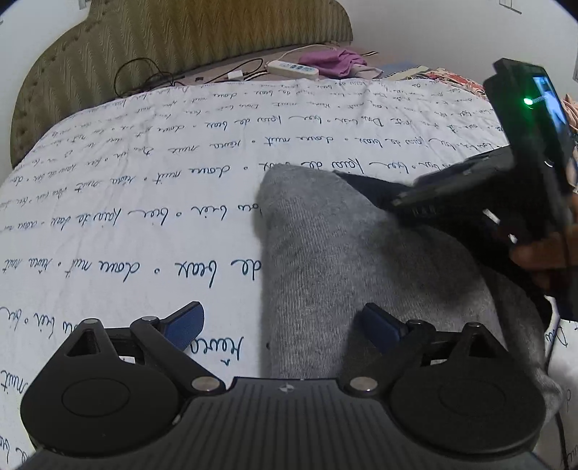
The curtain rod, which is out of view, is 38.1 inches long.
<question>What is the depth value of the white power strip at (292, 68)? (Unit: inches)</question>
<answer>28.1</answer>
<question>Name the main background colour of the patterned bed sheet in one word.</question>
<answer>White</answer>
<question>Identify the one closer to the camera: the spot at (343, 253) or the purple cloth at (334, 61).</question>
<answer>spot at (343, 253)</answer>
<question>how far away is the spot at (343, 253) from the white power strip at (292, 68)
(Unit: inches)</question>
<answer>30.6</answer>
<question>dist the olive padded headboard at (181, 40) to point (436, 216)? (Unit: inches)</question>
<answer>40.9</answer>
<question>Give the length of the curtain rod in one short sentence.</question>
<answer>The curtain rod is 38.1 inches long.</answer>
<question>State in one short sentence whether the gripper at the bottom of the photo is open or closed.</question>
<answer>The gripper is open.</answer>
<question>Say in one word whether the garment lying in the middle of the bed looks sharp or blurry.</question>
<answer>Sharp</answer>
